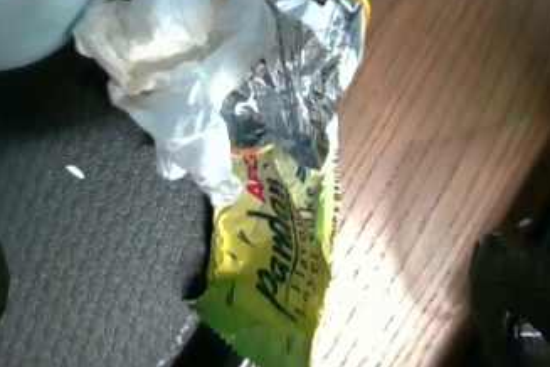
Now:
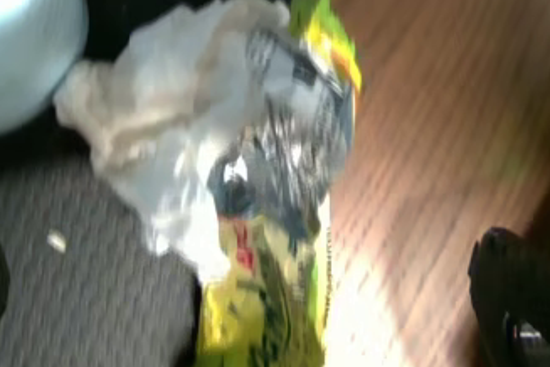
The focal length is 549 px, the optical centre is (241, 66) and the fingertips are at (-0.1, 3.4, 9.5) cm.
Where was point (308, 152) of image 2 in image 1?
[318, 77]
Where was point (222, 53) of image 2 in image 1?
out of view
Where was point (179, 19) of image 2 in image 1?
out of view
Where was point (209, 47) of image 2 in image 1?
out of view
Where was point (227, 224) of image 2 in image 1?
[239, 155]
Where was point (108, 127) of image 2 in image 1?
[126, 58]
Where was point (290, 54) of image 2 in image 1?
out of view
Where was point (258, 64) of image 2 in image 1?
out of view
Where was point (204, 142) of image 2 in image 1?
[217, 72]
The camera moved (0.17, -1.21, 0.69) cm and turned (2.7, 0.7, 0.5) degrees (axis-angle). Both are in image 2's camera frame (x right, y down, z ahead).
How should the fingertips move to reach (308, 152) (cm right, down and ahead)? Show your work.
Match in image 1: (318, 77)
Lens distortion: small
Without the rotation = (318, 77) rotated by (-2.7, -0.7, -0.5) degrees = (312, 102)
Disparity in y = 102 - 152 = -50 px
Pixels from centre = 102 - 66 = 36 px
Depth = (focal length * move down - pixels from centre * move ahead) / disparity = (549 * (-1.21) - 36 * 0.69) / (-50) = (-664.29 - 24.84) / (-50) = -689.13 / (-50) = 13.8 cm
Right of the camera = (x - centre x) * depth / focal length = (308 - 241) * 13.8 / 549 = 1.7 cm
Down from the camera = (y - centre y) * depth / focal length = (152 - 66) * 13.8 / 549 = 2.2 cm
Offset = (right, down, depth) - fingertips = (1.7, 2.2, 13.8) - (-0.1, 3.4, 9.5) = (1.8, -1.2, 4.3) cm
Would the fingertips close on that exact spot? no
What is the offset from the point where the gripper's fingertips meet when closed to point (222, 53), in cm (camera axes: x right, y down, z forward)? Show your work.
Match in image 1: out of view, so can't triangulate
Estimated depth: about 16.4 cm
Right of the camera = (x - centre x) * depth / focal length = (222 - 241) * 16.4 / 549 = -0.6 cm
Down from the camera = (y - centre y) * depth / focal length = (53 - 66) * 16.4 / 549 = -0.4 cm
Offset = (right, down, depth) - fingertips = (-0.6, -0.4, 16.4) - (-0.1, 3.4, 9.5) = (-0.5, -3.8, 6.9) cm
Would the fingertips close on that exact spot? no
